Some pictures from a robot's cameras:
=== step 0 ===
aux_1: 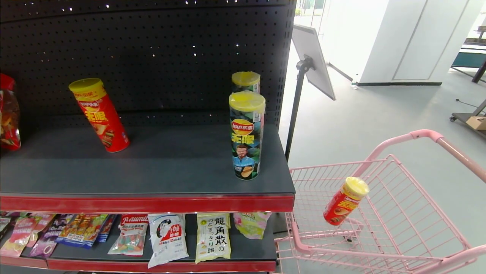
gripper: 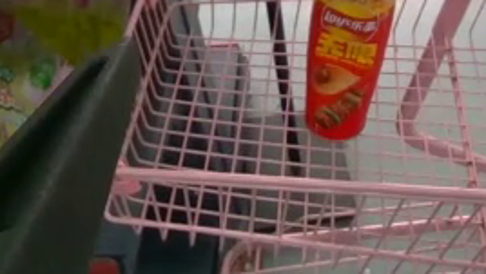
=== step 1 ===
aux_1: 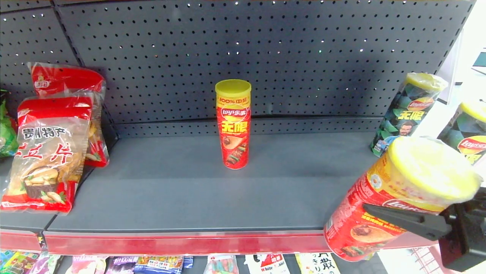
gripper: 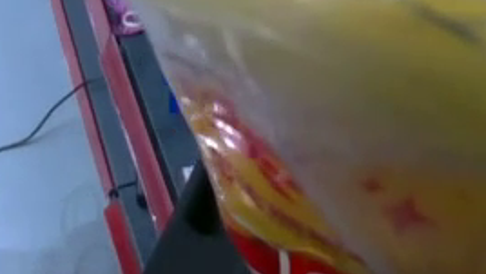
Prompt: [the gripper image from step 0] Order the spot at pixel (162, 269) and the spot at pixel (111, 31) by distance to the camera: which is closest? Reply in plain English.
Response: Of the spot at pixel (162, 269) and the spot at pixel (111, 31), nearest the camera position is the spot at pixel (111, 31).

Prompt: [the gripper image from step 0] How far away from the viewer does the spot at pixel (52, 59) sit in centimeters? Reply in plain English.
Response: Along the camera's viewing axis, the spot at pixel (52, 59) is 56.4 cm out.

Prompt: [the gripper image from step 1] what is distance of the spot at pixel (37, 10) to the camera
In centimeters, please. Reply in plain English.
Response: In camera coordinates, the spot at pixel (37, 10) has a depth of 138.8 cm.

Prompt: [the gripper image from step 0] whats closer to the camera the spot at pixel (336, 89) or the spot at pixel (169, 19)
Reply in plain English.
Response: Between the spot at pixel (169, 19) and the spot at pixel (336, 89), the nearer to the camera turns out to be the spot at pixel (336, 89).

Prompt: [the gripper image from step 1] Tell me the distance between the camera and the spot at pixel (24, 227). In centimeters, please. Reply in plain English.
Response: Measured from the camera, the spot at pixel (24, 227) is 116.0 cm away.

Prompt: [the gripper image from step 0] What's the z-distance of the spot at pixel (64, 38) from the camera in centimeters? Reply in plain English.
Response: The camera sees the spot at pixel (64, 38) at a depth of 67.0 cm.

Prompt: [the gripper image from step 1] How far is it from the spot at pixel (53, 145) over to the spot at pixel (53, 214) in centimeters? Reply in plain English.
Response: The estimated distance from the spot at pixel (53, 214) to the spot at pixel (53, 145) is 14.4 cm.

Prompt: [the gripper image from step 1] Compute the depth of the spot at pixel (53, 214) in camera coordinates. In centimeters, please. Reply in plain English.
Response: The spot at pixel (53, 214) is at a depth of 116.9 cm.

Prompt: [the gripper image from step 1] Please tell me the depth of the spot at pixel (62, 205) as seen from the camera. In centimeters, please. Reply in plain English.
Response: The z-distance from the camera to the spot at pixel (62, 205) is 117.5 cm.

